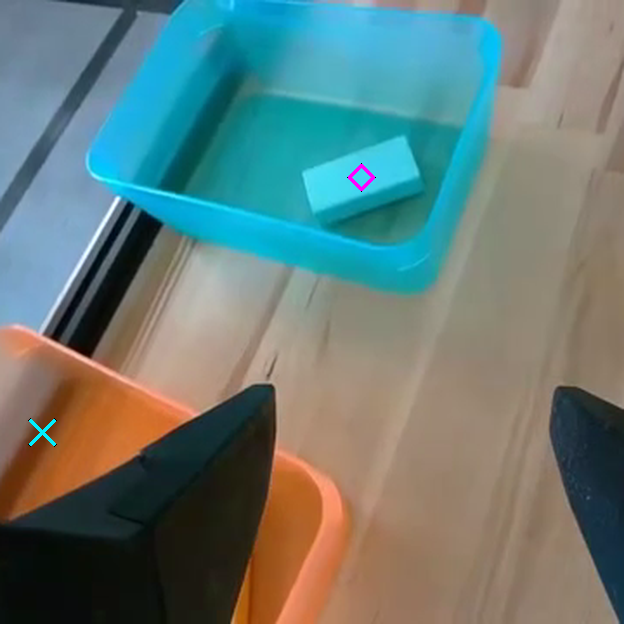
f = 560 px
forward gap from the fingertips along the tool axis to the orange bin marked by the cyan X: 6.5 inches.
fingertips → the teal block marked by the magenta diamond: 8.4 inches.
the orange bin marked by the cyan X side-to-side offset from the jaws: 7.5 inches to the left.
